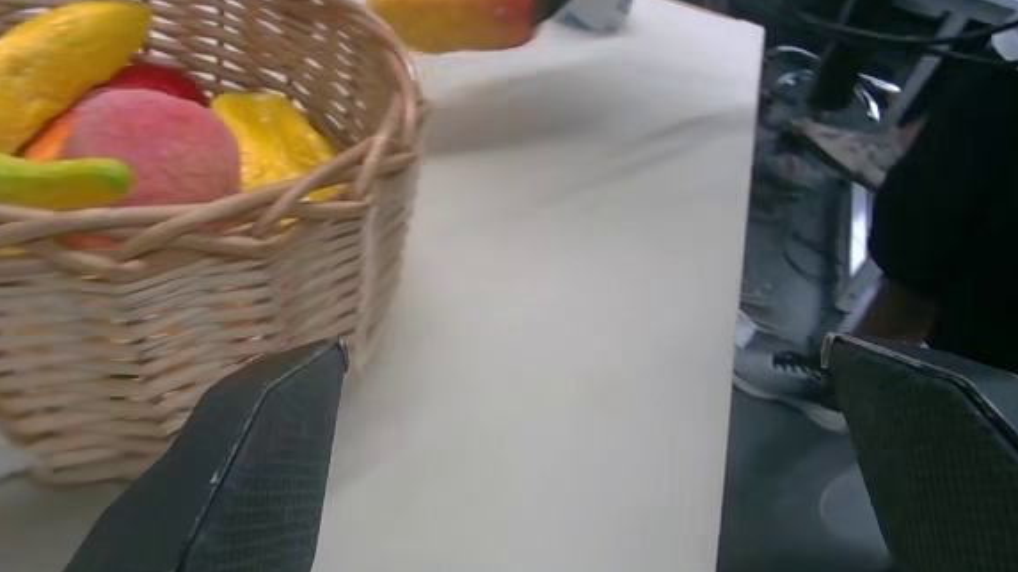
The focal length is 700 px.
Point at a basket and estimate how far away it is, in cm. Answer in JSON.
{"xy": [87, 352], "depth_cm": 17.1}
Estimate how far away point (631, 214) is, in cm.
37.8
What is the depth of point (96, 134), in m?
0.22
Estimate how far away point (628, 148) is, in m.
0.43
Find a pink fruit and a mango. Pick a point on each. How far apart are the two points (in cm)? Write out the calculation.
Pink fruit: at (178, 148), depth ≈ 22.0 cm
Mango: at (446, 6), depth ≈ 36.3 cm
Gap in the image plane ≈ 12.9 cm
Depth gap = 36.3 - 22.0 = 14.3 cm
Distance = √(gap in the image plane² + depth gap²) = √(12.9² + 14.3²) = 19.3 cm
